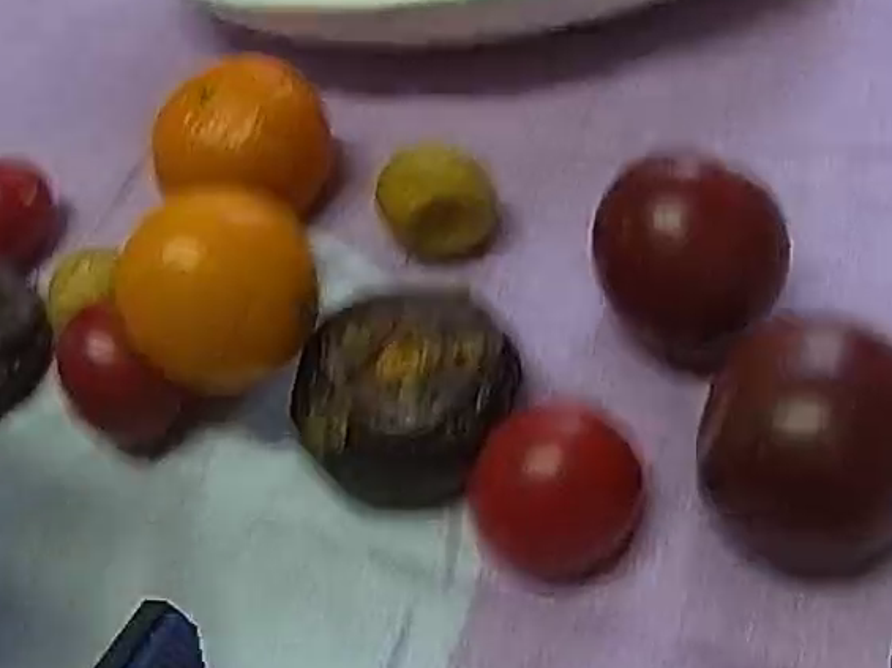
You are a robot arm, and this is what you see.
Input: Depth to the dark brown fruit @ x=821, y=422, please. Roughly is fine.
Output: 14 cm.
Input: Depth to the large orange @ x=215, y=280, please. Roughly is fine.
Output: 17 cm.
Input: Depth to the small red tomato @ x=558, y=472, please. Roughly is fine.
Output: 15 cm.
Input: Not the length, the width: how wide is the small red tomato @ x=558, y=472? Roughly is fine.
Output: 3 cm.
